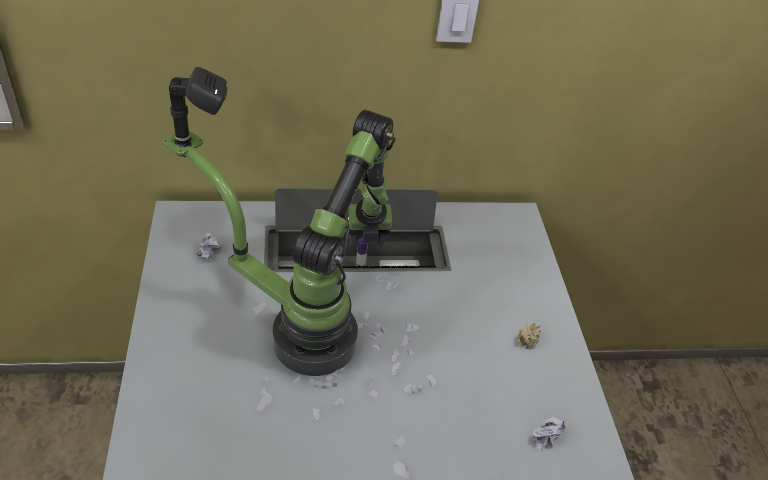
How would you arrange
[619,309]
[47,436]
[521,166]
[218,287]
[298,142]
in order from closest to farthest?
[218,287], [298,142], [521,166], [47,436], [619,309]

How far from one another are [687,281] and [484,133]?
940 millimetres

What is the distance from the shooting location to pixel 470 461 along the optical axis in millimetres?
1399

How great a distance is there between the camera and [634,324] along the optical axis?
7.995ft

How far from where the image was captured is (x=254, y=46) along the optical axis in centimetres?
159.3

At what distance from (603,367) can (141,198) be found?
5.319ft

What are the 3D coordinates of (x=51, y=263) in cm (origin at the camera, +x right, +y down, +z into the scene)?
(-90.4, 6.4, 199.5)

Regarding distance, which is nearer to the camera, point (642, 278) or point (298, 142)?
point (298, 142)

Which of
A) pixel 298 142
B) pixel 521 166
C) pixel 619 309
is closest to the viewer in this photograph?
pixel 298 142

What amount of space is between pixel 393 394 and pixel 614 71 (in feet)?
2.990

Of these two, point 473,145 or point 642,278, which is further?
point 642,278

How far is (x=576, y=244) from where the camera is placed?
213.5 cm

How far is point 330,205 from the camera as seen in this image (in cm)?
136.7

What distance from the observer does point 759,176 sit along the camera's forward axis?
2.009 metres

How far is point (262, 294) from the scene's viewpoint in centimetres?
164.9

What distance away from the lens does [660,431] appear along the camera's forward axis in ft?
7.769

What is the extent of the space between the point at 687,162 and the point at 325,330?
3.677 ft

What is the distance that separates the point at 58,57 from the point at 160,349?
66.1cm

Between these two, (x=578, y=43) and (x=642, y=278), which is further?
(x=642, y=278)

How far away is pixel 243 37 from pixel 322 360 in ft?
2.320

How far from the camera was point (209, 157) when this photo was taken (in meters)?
1.792

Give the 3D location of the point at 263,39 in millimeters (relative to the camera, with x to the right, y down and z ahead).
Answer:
(-260, -432, 1583)

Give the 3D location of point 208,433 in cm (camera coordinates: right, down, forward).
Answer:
(-33.3, 36.7, 139.2)
